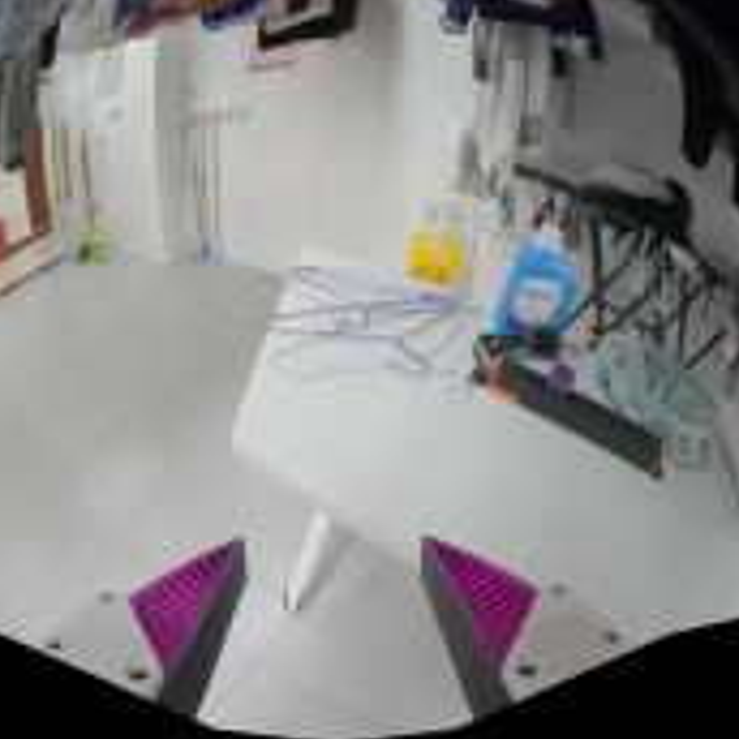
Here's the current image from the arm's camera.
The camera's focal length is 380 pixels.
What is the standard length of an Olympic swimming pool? 50 metres
Would you say the point at (569, 406) sits under 100 cm away from the camera? (yes/no) yes
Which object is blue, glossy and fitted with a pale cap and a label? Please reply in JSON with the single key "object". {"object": "bottle"}
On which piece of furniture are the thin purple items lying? On the white table
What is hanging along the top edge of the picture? Clothes
What distance separates the surface at (79, 384) from the camera? Answer in centimeters. A rough figure will do. Use a full sentence. The distance from the camera to the surface at (79, 384) is 144 cm.
